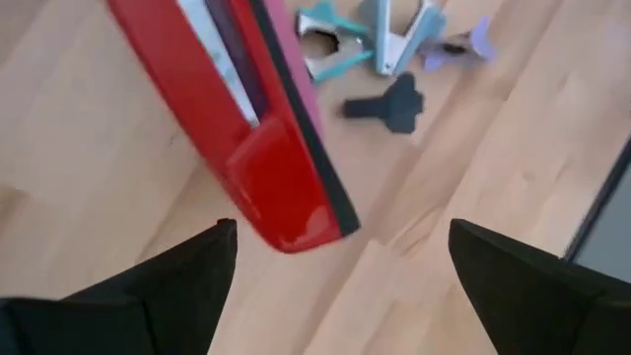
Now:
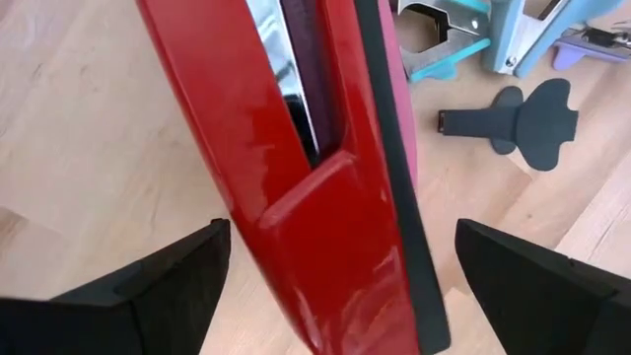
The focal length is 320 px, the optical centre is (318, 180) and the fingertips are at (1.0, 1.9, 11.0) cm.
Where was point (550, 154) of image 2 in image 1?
[409, 122]
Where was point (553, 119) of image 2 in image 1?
[408, 99]
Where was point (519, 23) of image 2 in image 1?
[388, 39]
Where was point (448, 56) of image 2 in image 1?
[341, 62]
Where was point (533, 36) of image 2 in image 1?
[401, 48]
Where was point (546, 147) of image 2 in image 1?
[407, 118]
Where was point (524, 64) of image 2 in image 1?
[398, 67]
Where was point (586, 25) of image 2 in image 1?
[437, 40]
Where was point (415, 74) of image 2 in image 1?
[318, 75]
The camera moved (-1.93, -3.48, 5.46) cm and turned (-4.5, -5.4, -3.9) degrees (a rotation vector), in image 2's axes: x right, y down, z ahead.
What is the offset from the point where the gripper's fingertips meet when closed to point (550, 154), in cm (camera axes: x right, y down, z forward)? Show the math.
In image 1: (409, 122)
Lens distortion: small
Corrected for the turn = (409, 122) rotated by (4.5, 5.4, 3.9) degrees = (449, 101)
Shift in x = 449 - 550 = -101 px
Pixels from centre = 449 - 318 = 131 px
Depth = (focal length * move right - pixels from centre * move ahead) / shift = (320 * (-1.93) - 131 * 5.46) / (-101) = (-617.6 - 715.26) / (-101) = -1332.86 / (-101) = 13.2 cm
Right of the camera = (x - centre x) * depth / focal length = (550 - 318) * 13.2 / 320 = 9.6 cm
Down from the camera = (y - centre y) * depth / focal length = (154 - 180) * 13.2 / 320 = -1.1 cm
Offset = (right, down, depth) - fingertips = (9.6, -1.1, 13.2) - (1.0, 1.9, 11.0) = (8.6, -3.0, 2.2) cm
Between the fingers? no
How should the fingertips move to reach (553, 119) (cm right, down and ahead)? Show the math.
In image 1: (408, 99)
Lens distortion: small
Corrected for the turn = (408, 99) rotated by (4.5, 5.4, 3.9) degrees = (451, 76)
Shift in x = 451 - 553 = -102 px
Pixels from centre = 451 - 318 = 133 px
Depth = (focal length * move right - pixels from centre * move ahead) / shift = (320 * (-1.93) - 133 * 5.46) / (-102) = (-617.6 - 726.18) / (-102) = -1343.78 / (-102) = 13.2 cm
Right of the camera ≈ 9.9 cm
Down from the camera ≈ -2.5 cm
Offset = (right, down, depth) - fingertips = (9.9, -2.5, 13.2) - (1.0, 1.9, 11.0) = (8.9, -4.4, 2.2) cm
Between the fingers? no
